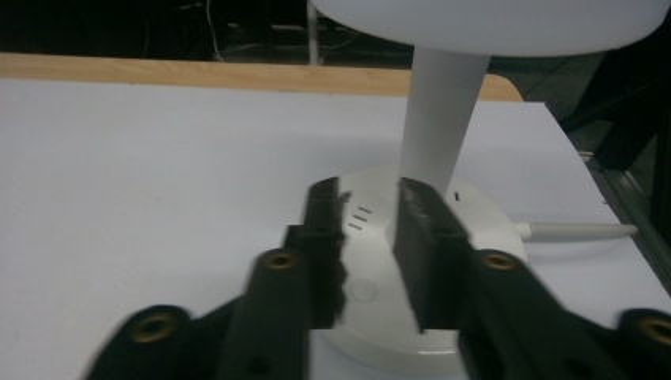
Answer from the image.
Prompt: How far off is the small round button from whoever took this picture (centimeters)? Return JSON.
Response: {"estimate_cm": 15.3}

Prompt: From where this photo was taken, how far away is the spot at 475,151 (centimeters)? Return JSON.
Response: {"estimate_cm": 27.2}

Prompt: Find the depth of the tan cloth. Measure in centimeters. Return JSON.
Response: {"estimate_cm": null}

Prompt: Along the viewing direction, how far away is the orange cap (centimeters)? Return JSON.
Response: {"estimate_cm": null}

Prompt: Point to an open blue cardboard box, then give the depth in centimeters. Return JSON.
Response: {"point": null, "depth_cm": null}

